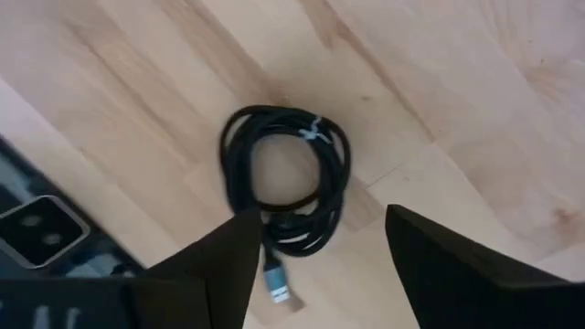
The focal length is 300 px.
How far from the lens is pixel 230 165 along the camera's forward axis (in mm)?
172

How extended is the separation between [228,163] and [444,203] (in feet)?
0.416

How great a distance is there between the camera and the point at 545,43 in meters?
0.129

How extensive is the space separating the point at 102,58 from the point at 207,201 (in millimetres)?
110

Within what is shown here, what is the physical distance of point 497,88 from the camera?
5.52 inches

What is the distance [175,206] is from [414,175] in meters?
0.161

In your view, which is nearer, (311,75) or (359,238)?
(311,75)

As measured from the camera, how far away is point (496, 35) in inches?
5.20

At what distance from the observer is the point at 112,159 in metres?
0.207

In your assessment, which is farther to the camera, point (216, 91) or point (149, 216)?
point (149, 216)

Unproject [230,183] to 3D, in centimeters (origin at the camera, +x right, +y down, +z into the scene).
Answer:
(-3.7, 1.0, 17.5)

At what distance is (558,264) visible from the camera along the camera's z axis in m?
0.168

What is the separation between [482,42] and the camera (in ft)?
0.440

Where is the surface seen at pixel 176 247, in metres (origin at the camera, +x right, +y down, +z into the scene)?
(-0.091, 0.063, 0.229)

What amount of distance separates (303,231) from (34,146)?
0.211 m

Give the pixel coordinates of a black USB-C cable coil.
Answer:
(284,178)

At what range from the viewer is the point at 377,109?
0.512 feet

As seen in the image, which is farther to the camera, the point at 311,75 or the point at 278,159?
the point at 278,159
